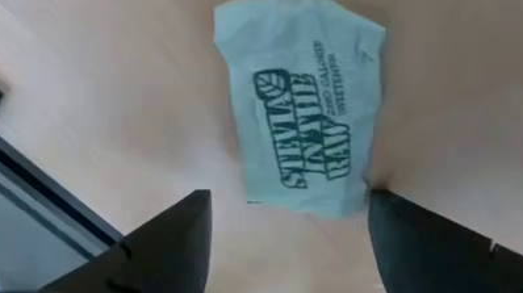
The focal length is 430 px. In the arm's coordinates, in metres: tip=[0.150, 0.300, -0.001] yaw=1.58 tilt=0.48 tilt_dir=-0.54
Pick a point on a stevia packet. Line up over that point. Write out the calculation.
Stevia packet: pixel (305, 124)
Going straight down, the gripper lands at: (289, 205)
Offset right in the picture ≈ 0.001 m
Offset up in the picture ≈ 0.030 m
Picture right, in the arm's axes = (cos(yaw), sin(yaw)) = (cos(1.58), sin(1.58)) = (-0.009, 1.000)
Picture up, in the arm's axes = (-sin(yaw), cos(yaw)) = (-1.000, -0.009)
Move = offset right × picture right + offset up × picture up = 0.001 × (-0.009, 1.000) + 0.030 × (-1.000, -0.009) = (-0.030, 0.001) m
Goal = tip + move = (0.150, 0.300) + (-0.030, 0.001) = (0.120, 0.301) m
Length of the move = √((-0.030)² + 0.001²) = 0.030 m
Lined up already (within 0.02 m)? 0.030 ≥ 0.02, so no
